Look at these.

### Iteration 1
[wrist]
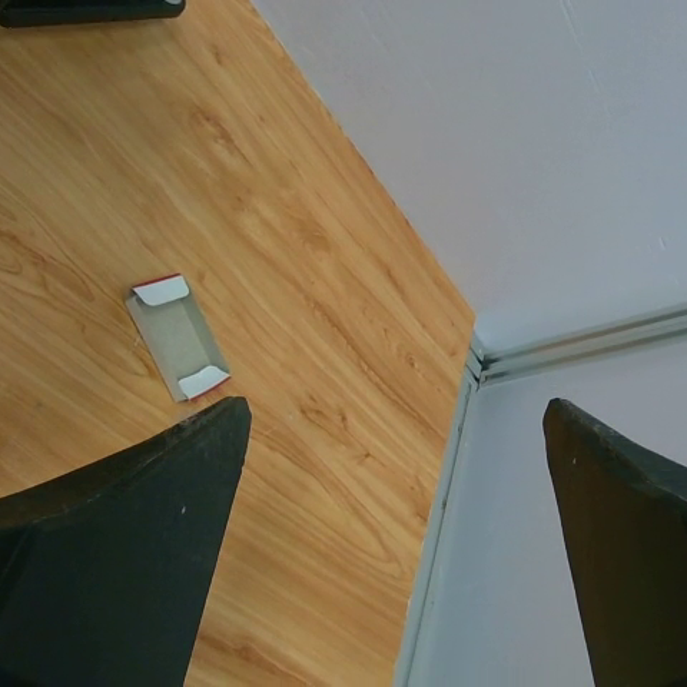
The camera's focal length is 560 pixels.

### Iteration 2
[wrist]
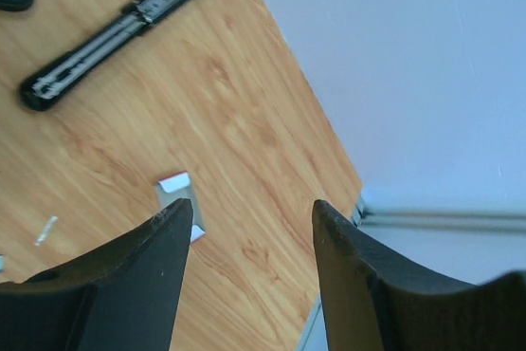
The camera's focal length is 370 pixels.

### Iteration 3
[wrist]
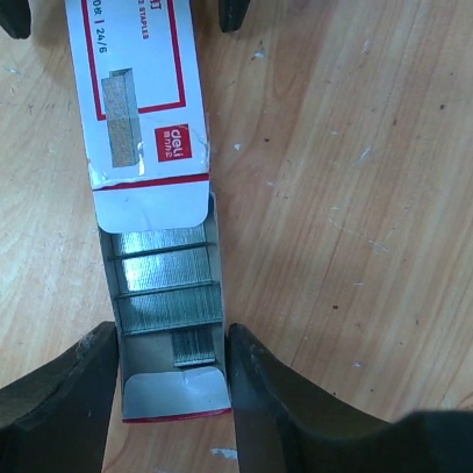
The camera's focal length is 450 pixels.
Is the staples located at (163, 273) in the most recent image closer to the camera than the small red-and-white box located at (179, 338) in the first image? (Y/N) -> Y
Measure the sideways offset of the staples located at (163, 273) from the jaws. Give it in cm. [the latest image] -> 0.3 centimetres left
